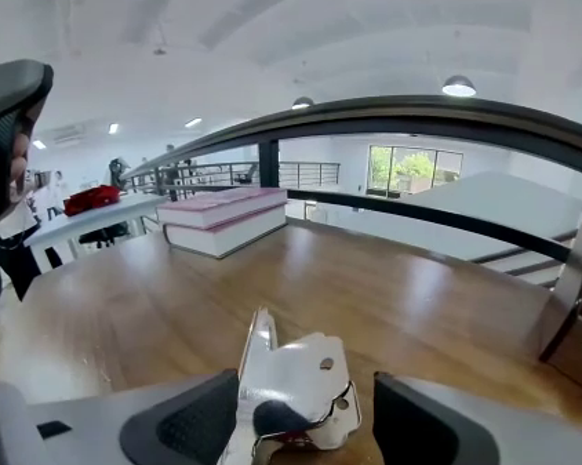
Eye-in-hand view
<question>Is the surface at <430, 195> nearer to the camera than the pink book at <224, 213>, or the other way round?</question>
<answer>the pink book at <224, 213></answer>
<question>Which is farther out, the surface at <200, 283> or the surface at <465, 160>?</question>
<answer>the surface at <465, 160></answer>
<question>Give me the difference in range between the surface at <473, 222> and the surface at <178, 291>, the first being farther. Measure in cm.</question>
<answer>~11.3 cm</answer>
<question>Judge whether the surface at <484, 301> lies more than 9 cm away from the camera. True or false?</question>
<answer>true</answer>
<question>Check whether the distance from the camera to the surface at <221, 202> exceeds 20 cm. True or false?</question>
<answer>true</answer>
